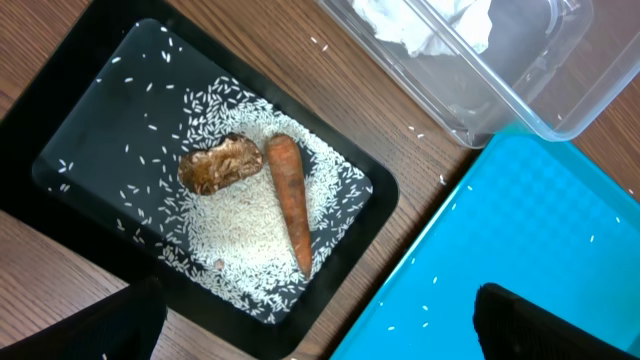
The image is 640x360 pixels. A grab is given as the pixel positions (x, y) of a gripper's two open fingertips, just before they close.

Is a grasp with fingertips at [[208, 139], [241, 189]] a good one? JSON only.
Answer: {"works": true}

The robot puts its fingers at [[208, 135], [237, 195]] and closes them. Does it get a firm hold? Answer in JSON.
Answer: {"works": true}

